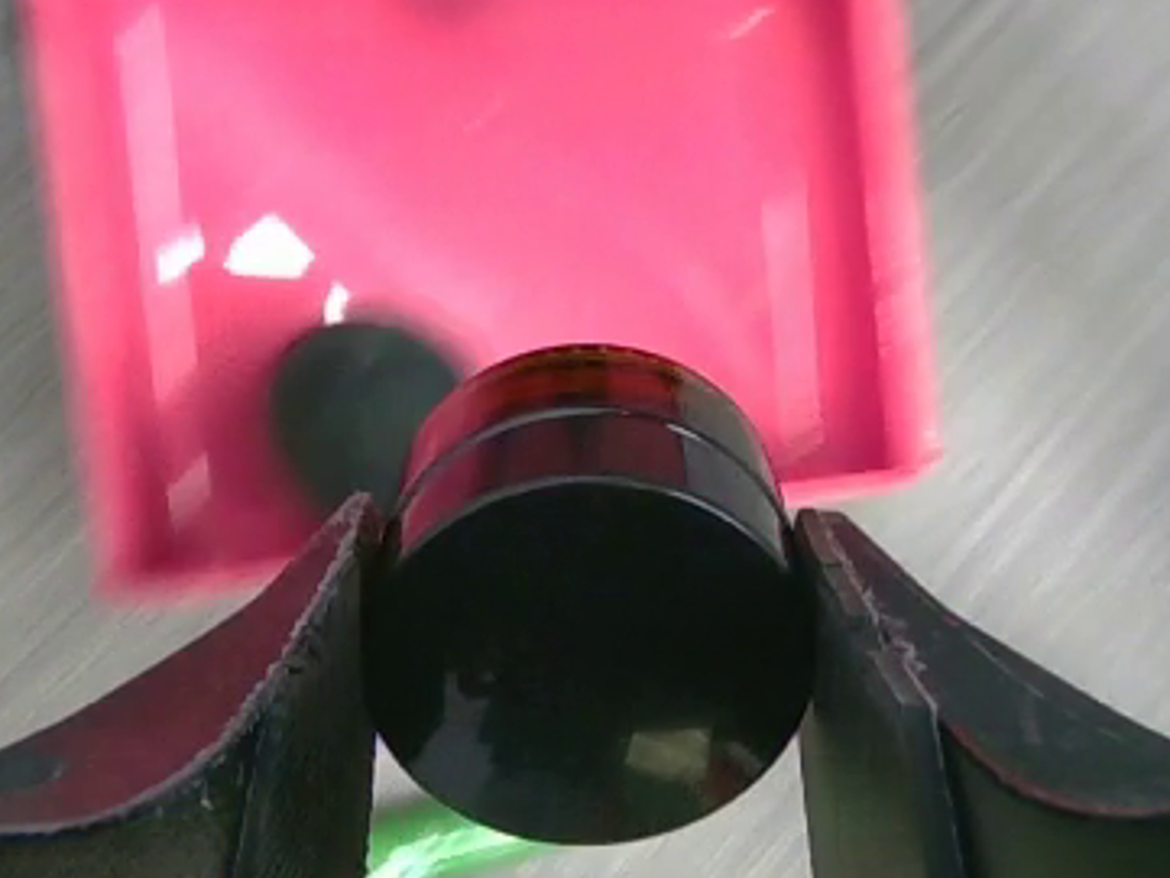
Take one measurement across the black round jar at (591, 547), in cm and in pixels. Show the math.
Actual size ≈ 5.5 cm
Edge pixels: (591, 348), (591, 843)
Apparent size = 843 - 348 = 495 px
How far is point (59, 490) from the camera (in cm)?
31.3
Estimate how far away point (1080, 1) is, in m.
0.418
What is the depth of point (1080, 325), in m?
0.402
